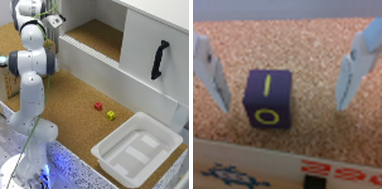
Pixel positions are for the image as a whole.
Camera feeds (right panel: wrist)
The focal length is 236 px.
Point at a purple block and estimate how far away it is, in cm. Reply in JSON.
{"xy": [268, 98], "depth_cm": 17.6}
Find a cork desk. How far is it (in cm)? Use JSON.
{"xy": [310, 45], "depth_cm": 26.1}
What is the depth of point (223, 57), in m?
0.257
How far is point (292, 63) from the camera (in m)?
0.246
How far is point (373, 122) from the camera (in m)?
0.202
